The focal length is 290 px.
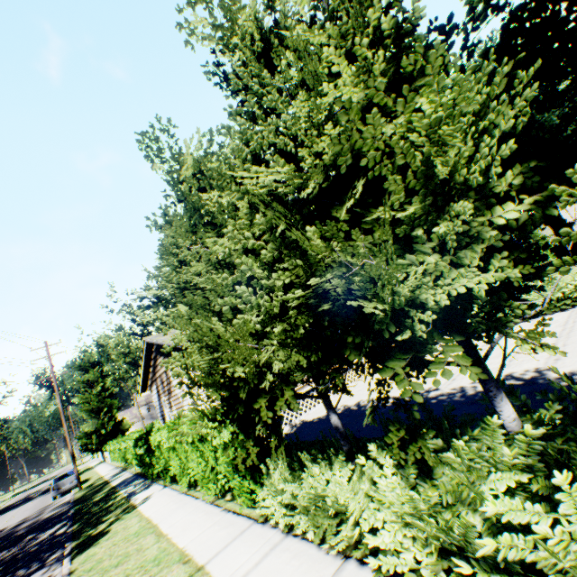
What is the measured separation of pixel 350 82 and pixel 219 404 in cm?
490

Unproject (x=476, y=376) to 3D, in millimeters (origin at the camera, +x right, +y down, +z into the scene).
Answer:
(1455, 680, 2232)

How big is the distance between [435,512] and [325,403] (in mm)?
2016

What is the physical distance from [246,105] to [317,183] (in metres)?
1.04

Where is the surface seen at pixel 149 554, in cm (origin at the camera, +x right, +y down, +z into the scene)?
(-306, 584, 633)

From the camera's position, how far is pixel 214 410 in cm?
555

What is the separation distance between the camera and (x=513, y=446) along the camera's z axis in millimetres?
2789

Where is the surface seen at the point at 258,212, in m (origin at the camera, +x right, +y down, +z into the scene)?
(-0.33, -0.84, 3.20)

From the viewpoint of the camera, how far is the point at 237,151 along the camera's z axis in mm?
2221

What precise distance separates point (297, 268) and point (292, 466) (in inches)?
181

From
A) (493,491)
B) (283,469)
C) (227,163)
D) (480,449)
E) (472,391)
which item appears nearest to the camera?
(493,491)

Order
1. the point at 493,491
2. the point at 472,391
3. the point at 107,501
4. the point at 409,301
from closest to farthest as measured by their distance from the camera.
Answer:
the point at 409,301 < the point at 493,491 < the point at 472,391 < the point at 107,501

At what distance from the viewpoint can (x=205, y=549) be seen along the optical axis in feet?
18.2

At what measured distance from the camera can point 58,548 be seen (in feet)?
33.3

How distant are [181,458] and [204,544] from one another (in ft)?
15.1

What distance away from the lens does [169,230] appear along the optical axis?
6.13m

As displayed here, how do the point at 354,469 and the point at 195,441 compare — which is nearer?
the point at 354,469

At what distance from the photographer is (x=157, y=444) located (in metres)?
12.4

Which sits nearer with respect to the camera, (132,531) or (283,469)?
(283,469)

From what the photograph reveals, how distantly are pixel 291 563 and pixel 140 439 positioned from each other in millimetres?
13970

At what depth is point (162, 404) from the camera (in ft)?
57.0

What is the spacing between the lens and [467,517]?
8.62ft

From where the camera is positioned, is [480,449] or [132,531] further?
[132,531]
